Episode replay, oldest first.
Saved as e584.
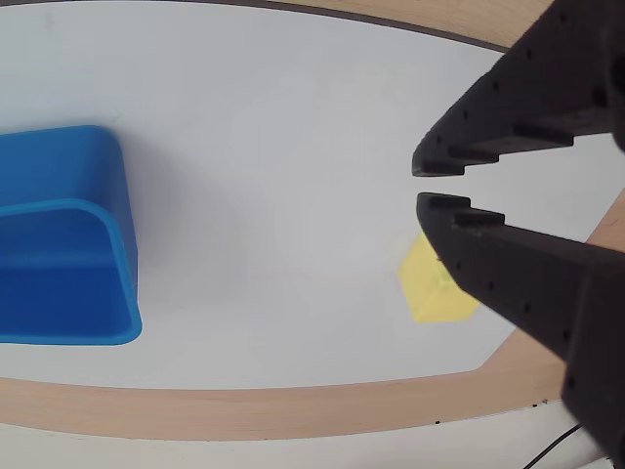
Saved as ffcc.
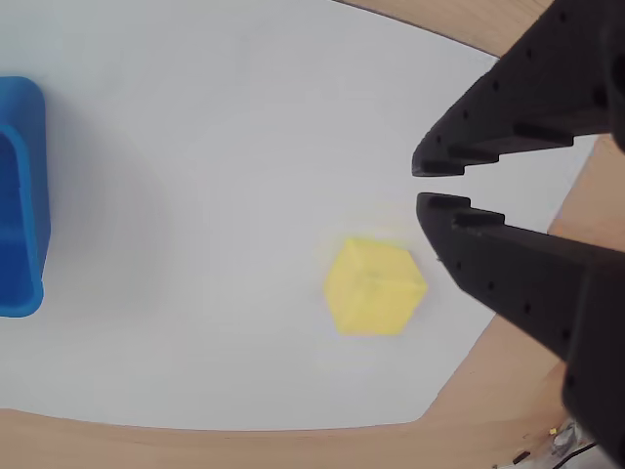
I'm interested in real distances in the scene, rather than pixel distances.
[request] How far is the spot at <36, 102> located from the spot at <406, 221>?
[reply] 29.0 cm
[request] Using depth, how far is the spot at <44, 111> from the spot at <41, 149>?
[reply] 2.3 cm
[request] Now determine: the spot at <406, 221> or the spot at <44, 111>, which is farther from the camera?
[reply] The spot at <406, 221>
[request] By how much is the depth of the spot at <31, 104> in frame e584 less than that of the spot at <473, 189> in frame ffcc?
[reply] 8.4 cm
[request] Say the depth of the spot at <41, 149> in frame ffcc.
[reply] 21.5 cm
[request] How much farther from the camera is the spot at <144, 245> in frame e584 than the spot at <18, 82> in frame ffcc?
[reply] 10.6 cm
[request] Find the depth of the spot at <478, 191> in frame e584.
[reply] 29.7 cm
